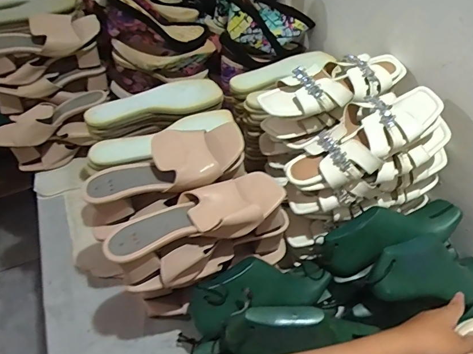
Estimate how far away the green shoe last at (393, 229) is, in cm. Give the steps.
Opposite edges: (319, 258), (456, 206)
Real size ≈ 23.3 cm
Apparent size = √((456 - 319)² + (258 - 206)²) = 147 px
Focal length ≈ 380 px
Depth = focal length · real size / apparent size = 380 · 23.3 / 147 = 60.2 cm
